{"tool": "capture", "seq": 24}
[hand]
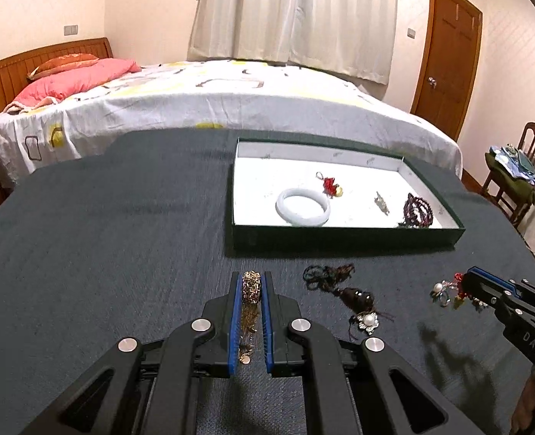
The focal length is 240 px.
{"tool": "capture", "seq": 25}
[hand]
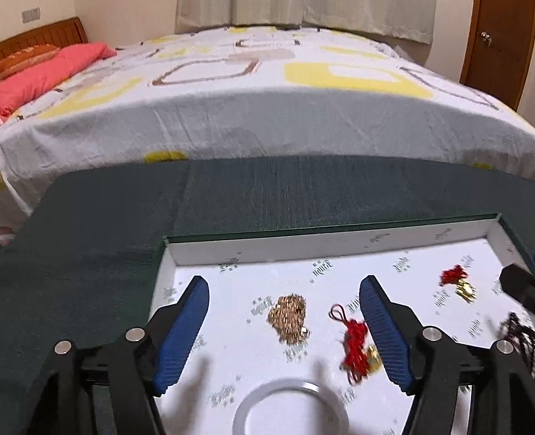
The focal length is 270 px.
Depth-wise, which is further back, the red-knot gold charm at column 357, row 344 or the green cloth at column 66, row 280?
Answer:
the green cloth
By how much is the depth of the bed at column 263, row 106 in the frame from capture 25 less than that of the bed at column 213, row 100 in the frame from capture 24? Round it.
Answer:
18 centimetres
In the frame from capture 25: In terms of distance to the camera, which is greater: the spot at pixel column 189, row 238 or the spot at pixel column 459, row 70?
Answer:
the spot at pixel column 459, row 70
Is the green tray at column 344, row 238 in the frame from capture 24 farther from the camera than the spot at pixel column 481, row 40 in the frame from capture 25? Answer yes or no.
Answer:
no
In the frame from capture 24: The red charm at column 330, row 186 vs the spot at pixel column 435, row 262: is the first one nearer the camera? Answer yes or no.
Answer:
no
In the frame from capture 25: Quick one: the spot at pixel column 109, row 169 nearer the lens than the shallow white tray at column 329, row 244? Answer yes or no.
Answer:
no
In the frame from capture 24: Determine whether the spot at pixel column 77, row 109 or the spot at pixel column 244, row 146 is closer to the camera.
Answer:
the spot at pixel column 244, row 146
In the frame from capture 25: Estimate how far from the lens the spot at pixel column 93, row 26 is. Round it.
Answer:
128 centimetres
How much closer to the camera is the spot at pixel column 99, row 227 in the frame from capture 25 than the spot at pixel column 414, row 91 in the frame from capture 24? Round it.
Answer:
146 centimetres
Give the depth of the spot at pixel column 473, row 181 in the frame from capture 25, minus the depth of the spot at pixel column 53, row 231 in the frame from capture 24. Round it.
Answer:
12 centimetres
